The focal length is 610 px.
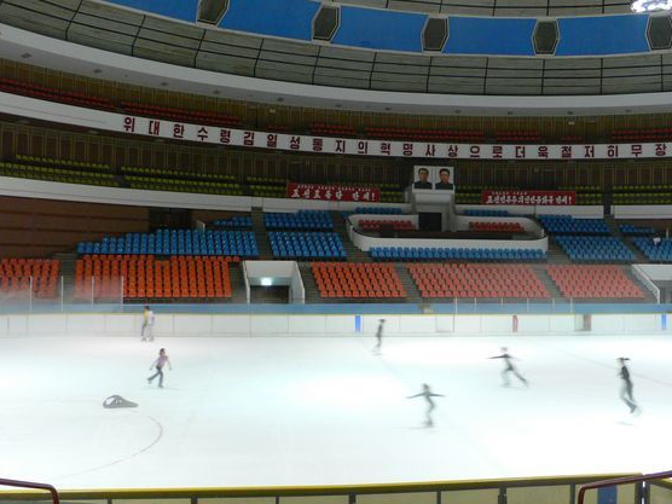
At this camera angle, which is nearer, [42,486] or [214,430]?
[42,486]

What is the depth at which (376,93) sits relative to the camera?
32967 mm

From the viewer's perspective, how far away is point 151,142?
32.6m

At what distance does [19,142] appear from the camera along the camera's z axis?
1124 inches

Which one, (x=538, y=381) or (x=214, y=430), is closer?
(x=214, y=430)

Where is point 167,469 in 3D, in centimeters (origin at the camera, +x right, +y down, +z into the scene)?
(-210, 273, 786)

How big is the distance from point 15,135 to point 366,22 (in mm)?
17067

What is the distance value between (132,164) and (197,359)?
18.5 metres

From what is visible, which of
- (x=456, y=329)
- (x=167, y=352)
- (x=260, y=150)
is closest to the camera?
(x=167, y=352)

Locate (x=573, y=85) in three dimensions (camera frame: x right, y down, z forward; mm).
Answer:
(13151, -9241, 33014)

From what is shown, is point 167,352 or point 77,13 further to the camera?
point 77,13

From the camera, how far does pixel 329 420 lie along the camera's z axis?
1028cm

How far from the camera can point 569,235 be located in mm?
33356

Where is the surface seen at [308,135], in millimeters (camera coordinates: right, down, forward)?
(-1447, -6327, 33587)

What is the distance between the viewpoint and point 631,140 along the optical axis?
34.1 metres

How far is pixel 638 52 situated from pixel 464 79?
902 centimetres

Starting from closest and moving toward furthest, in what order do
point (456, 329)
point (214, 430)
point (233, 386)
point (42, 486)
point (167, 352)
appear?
point (42, 486), point (214, 430), point (233, 386), point (167, 352), point (456, 329)

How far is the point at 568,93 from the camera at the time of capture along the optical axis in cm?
3319

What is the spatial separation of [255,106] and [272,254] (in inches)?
413

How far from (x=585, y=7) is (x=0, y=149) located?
27.8 meters

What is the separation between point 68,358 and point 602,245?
86.1 ft

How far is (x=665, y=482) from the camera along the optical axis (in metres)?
4.58

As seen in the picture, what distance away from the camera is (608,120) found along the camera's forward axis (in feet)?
119
